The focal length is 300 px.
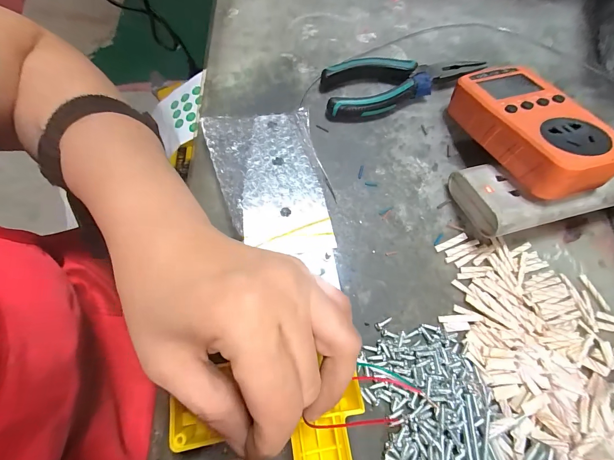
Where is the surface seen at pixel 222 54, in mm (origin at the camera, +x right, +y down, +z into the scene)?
(-84, -173, 296)

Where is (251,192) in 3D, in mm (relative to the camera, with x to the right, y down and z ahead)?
(-42, -28, 224)

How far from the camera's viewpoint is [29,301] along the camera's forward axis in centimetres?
16.6

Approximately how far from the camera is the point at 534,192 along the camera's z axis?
0.22 meters

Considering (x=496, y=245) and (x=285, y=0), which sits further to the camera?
(x=285, y=0)

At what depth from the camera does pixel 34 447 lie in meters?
0.16

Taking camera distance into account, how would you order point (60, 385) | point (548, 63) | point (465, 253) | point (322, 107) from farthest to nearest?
point (548, 63) > point (322, 107) > point (465, 253) > point (60, 385)

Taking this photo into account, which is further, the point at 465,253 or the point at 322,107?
the point at 322,107

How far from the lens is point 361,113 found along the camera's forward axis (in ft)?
0.91

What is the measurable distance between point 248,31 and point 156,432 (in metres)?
0.35

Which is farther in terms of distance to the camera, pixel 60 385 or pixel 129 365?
pixel 129 365

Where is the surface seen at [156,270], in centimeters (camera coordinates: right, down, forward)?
(-6.4, 1.8, 12.8)

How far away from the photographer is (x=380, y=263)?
9.57 inches

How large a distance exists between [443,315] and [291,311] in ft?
0.52

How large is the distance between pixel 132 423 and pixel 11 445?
154 mm

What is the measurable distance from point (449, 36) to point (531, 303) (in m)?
0.28

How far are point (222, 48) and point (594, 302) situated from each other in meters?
0.40

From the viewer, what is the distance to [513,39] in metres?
0.32

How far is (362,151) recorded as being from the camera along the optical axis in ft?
0.89

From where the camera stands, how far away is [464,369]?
21.6 centimetres

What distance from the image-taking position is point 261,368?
0.355ft

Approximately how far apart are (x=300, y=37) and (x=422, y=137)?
0.16m

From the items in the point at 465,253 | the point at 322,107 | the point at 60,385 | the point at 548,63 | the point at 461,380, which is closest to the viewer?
the point at 60,385
